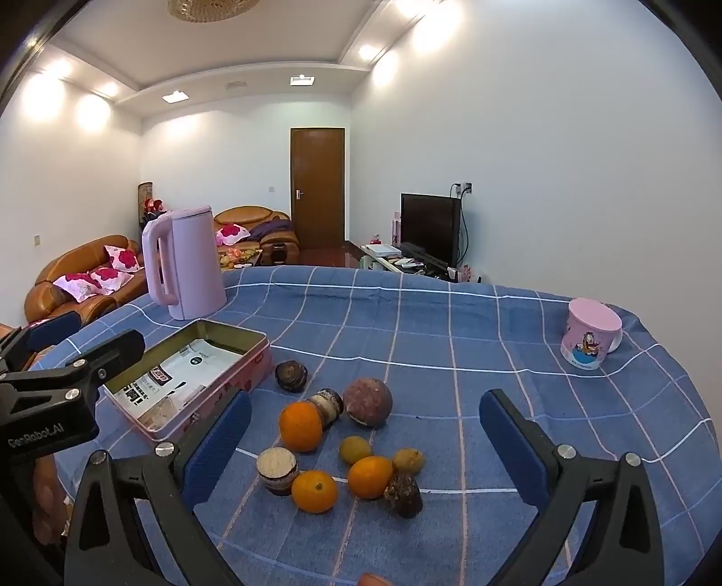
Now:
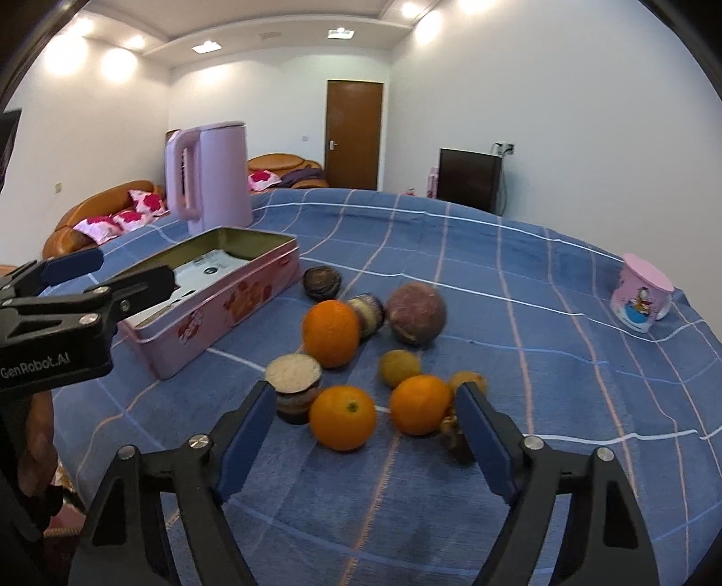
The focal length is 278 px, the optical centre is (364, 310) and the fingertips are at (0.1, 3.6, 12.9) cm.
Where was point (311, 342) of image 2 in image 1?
[286, 436]
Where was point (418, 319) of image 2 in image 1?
[367, 410]
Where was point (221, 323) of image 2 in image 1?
[214, 417]
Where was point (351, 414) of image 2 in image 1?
[319, 491]
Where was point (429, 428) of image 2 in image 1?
[377, 494]
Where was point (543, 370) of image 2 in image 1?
[478, 435]
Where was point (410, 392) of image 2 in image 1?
[361, 471]
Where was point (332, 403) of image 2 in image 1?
[305, 484]
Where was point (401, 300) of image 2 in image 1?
[353, 396]
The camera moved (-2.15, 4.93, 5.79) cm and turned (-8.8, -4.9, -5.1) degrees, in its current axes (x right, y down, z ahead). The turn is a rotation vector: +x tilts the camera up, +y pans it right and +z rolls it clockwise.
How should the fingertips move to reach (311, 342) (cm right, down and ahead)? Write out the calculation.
Match in image 1: (286, 436)
Lens distortion: too large to triangulate
Estimated depth ≈ 18.2 cm
Right of the camera = (x - centre x) · depth / focal length = (311 - 364) · 18.2 / 278 = -3.5 cm
Down from the camera = (y - centre y) · depth / focal length = (342 - 310) · 18.2 / 278 = 2.1 cm
Offset = (right, down, depth) - fingertips = (-3.5, 2.1, 18.2) - (0.1, 3.6, 12.9) = (-3.6, -1.5, 5.3) cm
Is that point where the fingertips would close? no
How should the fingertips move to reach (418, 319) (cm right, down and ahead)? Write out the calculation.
Match in image 1: (367, 410)
Lens distortion: too large to triangulate
Estimated depth ≈ 20.0 cm
Right of the camera = (x - centre x) · depth / focal length = (418 - 364) · 20.0 / 278 = 3.9 cm
Down from the camera = (y - centre y) · depth / focal length = (319 - 310) · 20.0 / 278 = 0.6 cm
Offset = (right, down, depth) - fingertips = (3.9, 0.6, 20.0) - (0.1, 3.6, 12.9) = (3.8, -3.0, 7.1) cm
Is that point where the fingertips would close? no
